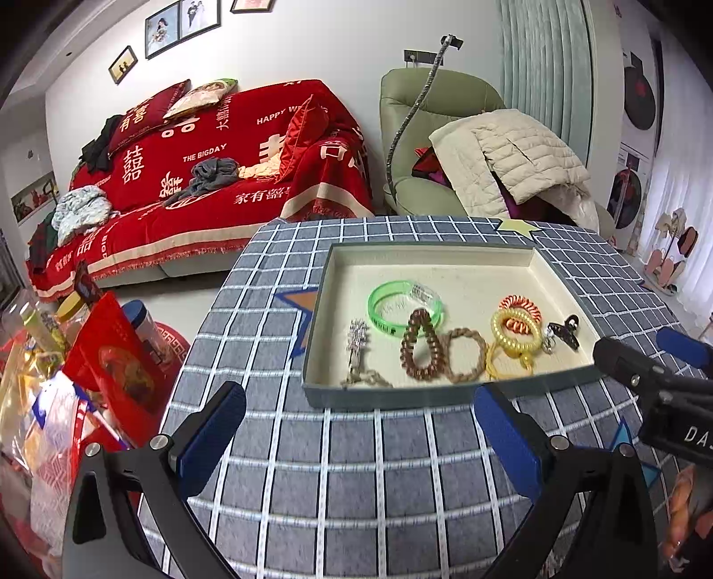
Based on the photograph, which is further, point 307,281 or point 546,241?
point 546,241

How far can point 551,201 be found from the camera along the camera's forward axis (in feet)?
2.10

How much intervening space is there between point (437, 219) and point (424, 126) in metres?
0.91

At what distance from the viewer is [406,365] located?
8.77 inches

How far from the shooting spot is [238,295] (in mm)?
321

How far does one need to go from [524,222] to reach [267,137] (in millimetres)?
1387

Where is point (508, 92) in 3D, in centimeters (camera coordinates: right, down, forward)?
(96.5, -137.6, 117.9)

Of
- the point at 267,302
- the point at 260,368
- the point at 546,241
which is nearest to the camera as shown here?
the point at 260,368

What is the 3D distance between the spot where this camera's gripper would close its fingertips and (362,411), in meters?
0.09

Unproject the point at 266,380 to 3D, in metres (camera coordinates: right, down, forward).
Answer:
(-0.083, 0.068, 0.231)

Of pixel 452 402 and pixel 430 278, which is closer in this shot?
pixel 452 402

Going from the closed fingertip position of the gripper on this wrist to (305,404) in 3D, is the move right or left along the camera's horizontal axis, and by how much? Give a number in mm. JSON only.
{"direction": "left", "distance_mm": 44}

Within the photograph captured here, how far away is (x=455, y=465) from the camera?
0.543 feet

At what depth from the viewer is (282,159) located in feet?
3.38

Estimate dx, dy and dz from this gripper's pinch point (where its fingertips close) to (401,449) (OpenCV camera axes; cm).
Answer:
(3.1, 7.1, 5.0)

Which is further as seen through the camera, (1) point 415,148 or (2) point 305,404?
(1) point 415,148

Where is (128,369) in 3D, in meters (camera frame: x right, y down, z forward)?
(-0.412, 0.114, 0.352)

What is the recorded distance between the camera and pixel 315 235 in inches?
17.44

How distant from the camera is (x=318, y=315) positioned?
0.837ft

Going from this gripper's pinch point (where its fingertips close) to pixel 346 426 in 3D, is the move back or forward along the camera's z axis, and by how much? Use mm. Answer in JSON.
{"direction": "forward", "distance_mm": 66}

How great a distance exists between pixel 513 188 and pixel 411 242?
49.0 cm

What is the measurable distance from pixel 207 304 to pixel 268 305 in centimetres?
105.7

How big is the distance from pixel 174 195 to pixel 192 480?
1.54 meters

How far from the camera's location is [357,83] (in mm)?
1289

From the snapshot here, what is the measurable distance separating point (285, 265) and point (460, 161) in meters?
0.66

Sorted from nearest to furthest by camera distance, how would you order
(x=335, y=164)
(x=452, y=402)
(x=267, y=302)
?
(x=452, y=402) → (x=267, y=302) → (x=335, y=164)

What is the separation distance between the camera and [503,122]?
648 mm
